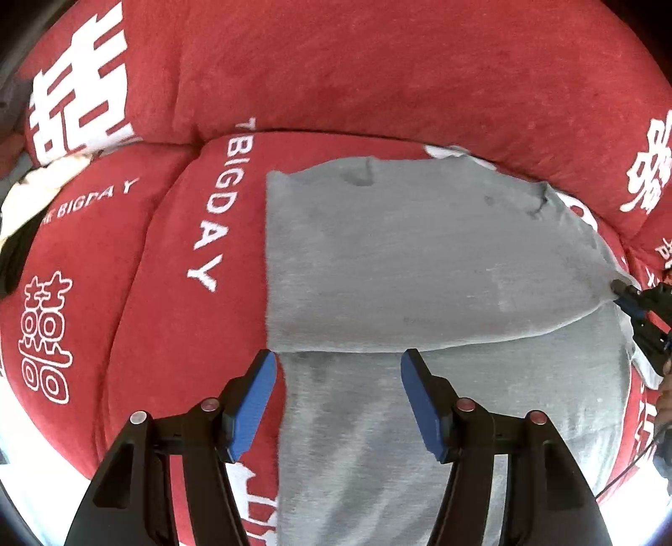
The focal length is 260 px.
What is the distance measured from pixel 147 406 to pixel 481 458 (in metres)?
0.23

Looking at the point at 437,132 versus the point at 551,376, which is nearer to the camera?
the point at 551,376

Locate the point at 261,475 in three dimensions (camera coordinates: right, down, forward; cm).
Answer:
(-5.3, 13.3, 14.0)

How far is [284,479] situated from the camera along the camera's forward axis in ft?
0.45

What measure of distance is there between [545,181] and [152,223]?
0.47 metres

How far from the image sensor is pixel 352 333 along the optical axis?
169 millimetres

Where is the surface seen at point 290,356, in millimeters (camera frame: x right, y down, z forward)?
(-32, 47, 164)

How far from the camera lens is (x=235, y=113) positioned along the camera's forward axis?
22.4 cm

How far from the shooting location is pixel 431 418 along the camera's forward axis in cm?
7.3

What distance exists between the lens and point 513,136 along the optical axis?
191mm

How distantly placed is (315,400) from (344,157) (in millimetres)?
221

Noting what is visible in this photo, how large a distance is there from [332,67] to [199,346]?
0.26 m

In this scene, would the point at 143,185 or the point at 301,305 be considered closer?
the point at 301,305

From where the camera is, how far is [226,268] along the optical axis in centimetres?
19.7

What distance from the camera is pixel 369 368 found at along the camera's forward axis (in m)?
0.16

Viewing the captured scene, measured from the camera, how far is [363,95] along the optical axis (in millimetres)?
192

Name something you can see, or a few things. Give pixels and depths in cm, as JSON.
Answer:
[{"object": "fleecy grey garment", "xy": [420, 269], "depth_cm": 19.0}, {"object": "red plush sofa", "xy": [336, 72], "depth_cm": 17.0}]
